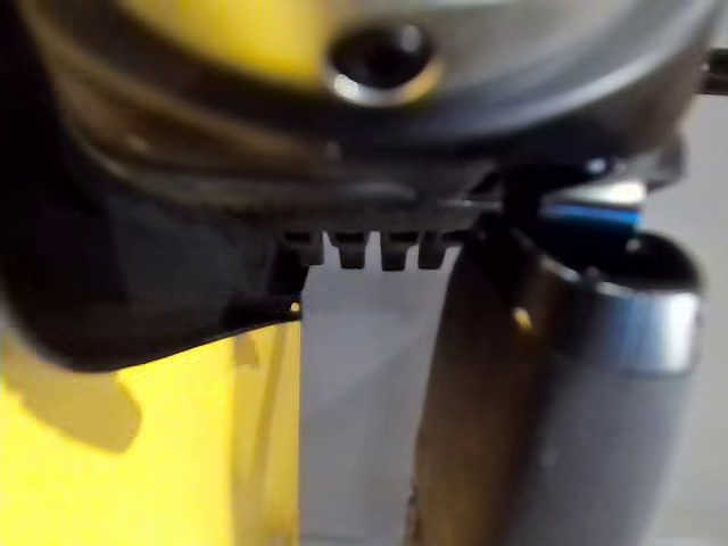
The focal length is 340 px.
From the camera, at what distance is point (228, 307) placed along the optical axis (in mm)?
111

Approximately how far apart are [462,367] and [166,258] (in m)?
0.083

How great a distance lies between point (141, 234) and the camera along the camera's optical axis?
0.086 meters

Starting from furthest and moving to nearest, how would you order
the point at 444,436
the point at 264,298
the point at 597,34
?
the point at 264,298 > the point at 444,436 > the point at 597,34

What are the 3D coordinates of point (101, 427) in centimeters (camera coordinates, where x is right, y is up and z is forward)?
(-11.1, -5.4, 13.5)

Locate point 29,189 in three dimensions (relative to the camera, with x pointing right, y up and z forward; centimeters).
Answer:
(-6.9, 2.0, 6.5)

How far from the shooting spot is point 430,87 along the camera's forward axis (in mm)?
47

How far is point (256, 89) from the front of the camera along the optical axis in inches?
1.91

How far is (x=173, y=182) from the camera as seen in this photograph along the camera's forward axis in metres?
0.060

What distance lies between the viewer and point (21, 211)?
0.066 meters

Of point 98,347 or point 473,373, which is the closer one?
point 473,373

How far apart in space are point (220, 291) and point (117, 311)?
26mm

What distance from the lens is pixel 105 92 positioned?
0.050m

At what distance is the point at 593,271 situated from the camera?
0.147ft

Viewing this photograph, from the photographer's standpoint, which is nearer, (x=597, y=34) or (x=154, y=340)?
(x=597, y=34)

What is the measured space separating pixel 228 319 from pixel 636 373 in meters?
0.108

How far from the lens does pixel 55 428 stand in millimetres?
116

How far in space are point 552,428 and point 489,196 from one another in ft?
0.126

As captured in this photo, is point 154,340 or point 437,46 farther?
point 154,340

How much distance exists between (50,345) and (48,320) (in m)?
0.010

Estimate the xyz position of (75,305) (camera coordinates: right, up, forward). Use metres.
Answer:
(-0.075, -0.003, 0.083)

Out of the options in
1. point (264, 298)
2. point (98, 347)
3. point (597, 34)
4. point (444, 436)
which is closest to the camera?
point (597, 34)
